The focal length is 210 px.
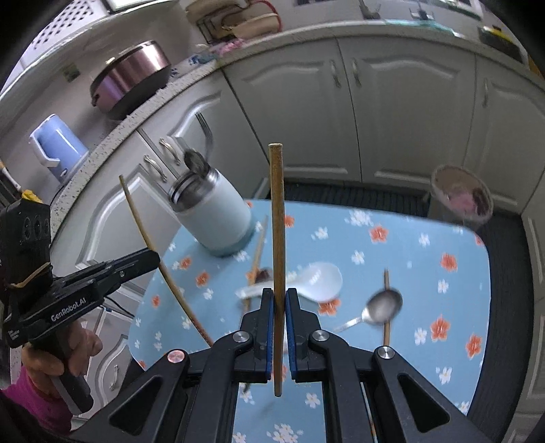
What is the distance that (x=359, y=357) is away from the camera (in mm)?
68

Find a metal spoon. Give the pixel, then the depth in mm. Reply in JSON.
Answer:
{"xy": [383, 307], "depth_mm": 214}

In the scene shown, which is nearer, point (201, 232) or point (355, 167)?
point (201, 232)

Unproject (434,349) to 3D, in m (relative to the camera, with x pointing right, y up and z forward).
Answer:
(0.189, -0.127, 0.169)

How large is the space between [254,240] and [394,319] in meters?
0.244

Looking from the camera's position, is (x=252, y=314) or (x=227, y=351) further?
(x=252, y=314)

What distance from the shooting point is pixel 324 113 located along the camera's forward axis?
66.9 centimetres

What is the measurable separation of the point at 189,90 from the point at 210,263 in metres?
0.592

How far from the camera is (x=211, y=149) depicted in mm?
685

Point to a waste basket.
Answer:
(460, 198)

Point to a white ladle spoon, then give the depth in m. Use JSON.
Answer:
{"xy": [317, 281], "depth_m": 0.268}

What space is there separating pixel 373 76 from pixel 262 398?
82.9 centimetres

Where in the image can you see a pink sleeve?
[46, 404]

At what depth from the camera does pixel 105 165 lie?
37.0 centimetres

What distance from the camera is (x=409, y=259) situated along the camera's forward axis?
9.45 inches

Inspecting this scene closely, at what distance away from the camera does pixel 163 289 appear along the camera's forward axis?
1.199 feet

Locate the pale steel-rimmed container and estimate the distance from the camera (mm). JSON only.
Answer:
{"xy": [213, 211], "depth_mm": 279}

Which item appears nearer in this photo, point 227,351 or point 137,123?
point 227,351

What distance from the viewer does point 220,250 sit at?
33.3 centimetres

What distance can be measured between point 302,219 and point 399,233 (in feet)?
0.503

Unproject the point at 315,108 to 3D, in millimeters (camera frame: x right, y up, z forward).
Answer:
(154, 501, 662)

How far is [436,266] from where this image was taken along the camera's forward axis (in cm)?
21.9
